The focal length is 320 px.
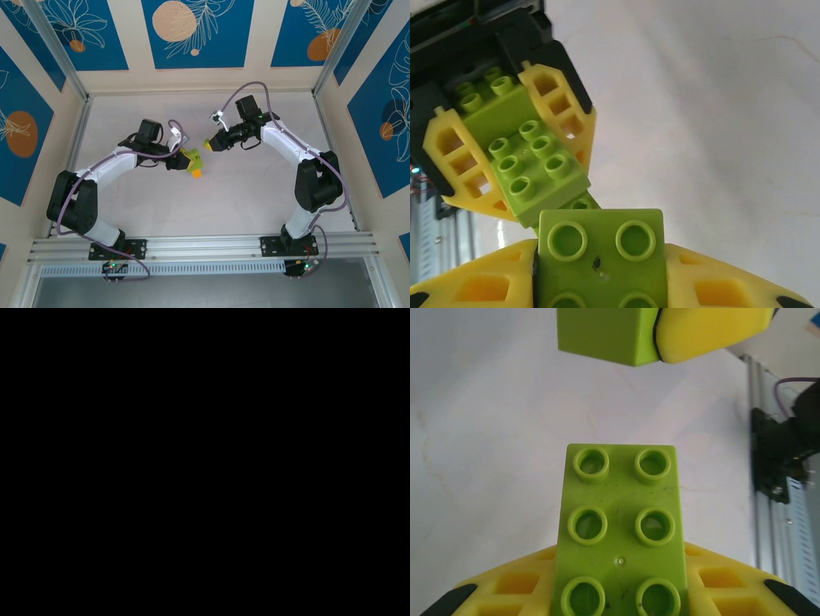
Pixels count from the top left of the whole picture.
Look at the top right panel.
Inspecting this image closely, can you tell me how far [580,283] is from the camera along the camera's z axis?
76mm

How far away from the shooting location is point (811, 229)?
230mm

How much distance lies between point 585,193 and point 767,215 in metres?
0.172

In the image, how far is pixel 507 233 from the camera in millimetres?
387

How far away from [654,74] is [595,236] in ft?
0.957

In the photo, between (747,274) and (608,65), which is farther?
(608,65)

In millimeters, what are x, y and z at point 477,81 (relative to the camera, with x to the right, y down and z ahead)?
(-70, -37, 157)

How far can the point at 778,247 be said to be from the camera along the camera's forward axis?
9.31 inches

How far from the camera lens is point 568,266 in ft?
0.248

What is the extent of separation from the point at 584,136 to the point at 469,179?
57 mm

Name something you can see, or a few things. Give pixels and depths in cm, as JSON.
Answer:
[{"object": "green building block", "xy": [529, 160], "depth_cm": 13.8}]

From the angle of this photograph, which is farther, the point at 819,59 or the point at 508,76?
the point at 819,59

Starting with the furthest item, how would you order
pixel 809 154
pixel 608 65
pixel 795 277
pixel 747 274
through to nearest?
1. pixel 608 65
2. pixel 809 154
3. pixel 795 277
4. pixel 747 274

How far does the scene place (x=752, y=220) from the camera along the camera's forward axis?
0.251m

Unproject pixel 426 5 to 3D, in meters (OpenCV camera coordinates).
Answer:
(-0.051, -0.040, 0.082)

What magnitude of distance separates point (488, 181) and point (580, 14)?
14.83 inches

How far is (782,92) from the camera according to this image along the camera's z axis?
0.270m

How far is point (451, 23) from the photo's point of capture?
0.448 feet
